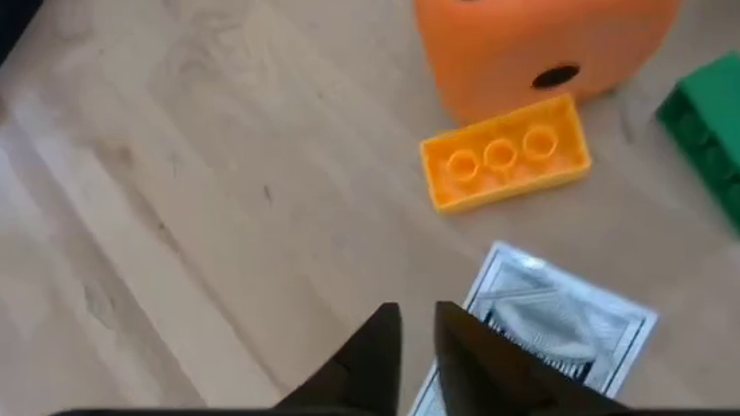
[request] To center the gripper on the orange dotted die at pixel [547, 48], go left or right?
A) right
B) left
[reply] A
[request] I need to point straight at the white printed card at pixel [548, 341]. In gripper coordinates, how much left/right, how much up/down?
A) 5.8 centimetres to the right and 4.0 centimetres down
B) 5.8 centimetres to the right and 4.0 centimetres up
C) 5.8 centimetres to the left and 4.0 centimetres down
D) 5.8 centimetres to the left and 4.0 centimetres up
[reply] A
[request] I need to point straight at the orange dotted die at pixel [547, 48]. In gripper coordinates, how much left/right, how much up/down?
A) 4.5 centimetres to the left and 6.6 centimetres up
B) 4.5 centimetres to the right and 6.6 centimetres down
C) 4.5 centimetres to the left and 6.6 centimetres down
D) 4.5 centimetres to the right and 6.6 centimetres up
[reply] D
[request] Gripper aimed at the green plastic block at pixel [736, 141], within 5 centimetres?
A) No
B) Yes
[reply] A
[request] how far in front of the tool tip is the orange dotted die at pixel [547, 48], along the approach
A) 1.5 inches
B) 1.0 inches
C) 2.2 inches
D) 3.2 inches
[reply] C
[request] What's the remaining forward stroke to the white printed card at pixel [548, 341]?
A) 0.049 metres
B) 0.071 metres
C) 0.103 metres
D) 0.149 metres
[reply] A
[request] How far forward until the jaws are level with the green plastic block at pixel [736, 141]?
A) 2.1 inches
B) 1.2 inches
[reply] A
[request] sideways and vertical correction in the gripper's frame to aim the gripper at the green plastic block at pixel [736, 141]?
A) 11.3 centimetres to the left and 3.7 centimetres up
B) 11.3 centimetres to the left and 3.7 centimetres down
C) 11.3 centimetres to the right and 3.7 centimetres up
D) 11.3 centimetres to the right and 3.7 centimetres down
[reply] C
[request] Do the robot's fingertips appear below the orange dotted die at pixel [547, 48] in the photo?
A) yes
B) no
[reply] A
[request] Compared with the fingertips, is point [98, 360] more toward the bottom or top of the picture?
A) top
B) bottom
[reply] B
